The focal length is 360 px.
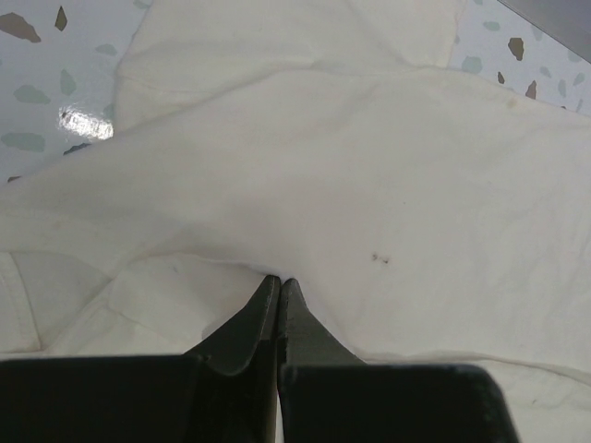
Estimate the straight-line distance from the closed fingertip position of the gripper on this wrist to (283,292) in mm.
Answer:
27

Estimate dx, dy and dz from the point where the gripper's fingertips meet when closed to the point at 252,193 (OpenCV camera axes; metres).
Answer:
(-0.025, -0.046, 0.099)

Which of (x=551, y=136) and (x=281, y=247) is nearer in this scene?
(x=281, y=247)

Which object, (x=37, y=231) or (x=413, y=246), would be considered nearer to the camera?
(x=37, y=231)

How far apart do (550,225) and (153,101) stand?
35.1 cm

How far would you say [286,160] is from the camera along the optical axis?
0.824ft

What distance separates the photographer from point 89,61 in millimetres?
208

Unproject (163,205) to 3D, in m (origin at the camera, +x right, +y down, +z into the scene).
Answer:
(-0.089, -0.012, 0.232)

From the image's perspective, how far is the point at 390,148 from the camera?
273mm

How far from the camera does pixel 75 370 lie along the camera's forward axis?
0.108 feet

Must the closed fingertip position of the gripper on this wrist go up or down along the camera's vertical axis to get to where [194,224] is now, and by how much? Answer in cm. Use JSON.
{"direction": "up", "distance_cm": 2.4}

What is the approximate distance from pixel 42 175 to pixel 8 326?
0.095 meters

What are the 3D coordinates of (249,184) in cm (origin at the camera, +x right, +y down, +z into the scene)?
(-3.5, -2.8, 24.6)

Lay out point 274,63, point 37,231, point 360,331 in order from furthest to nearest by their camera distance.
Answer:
point 360,331 → point 274,63 → point 37,231

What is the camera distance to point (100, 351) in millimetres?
227

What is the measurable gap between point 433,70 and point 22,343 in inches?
13.30

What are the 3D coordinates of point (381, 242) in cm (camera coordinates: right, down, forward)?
(6.3, 1.4, 28.2)

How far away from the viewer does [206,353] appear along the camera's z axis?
74 millimetres

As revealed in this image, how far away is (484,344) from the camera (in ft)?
1.082

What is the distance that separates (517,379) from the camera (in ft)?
1.145

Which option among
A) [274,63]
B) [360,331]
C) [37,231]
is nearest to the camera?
[37,231]

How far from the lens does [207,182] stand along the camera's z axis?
9.36 inches

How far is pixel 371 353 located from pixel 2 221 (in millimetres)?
267

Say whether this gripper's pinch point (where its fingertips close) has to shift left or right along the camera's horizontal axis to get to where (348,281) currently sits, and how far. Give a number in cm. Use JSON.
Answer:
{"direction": "right", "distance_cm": 4.5}

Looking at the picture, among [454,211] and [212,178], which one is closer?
[212,178]

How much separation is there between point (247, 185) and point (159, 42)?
10.2 cm

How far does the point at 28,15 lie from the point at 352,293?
26.9 cm
